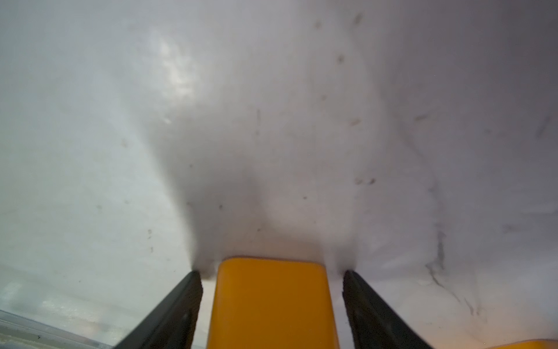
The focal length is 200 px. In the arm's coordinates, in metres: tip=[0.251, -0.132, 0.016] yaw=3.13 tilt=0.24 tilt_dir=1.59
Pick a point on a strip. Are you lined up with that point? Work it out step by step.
Strip: at (272, 308)
Going straight down, the gripper lands at: (276, 278)
Error right in the picture ≈ -0.002 m
Error up in the picture ≈ 0.014 m (as if seen from straight overhead; perspective puts the point's pixel below the landing spot)
Picture right, in the arm's axes = (cos(yaw), sin(yaw)) = (cos(3.13), sin(3.13)) = (-1.000, 0.012)
Picture up, in the arm's axes = (-sin(yaw), cos(yaw)) = (-0.012, -1.000)
Move = error right × picture right + error up × picture up = -0.002 × (-1.000, 0.012) + 0.014 × (-0.012, -1.000) = (0.002, -0.014) m
Goal = tip + move = (0.251, -0.132) + (0.002, -0.014) = (0.253, -0.146) m
Length of the move = √(0.002² + (-0.014)²) = 0.014 m
Lined up (within 0.02 m)? 0.014 < 0.02, so yes
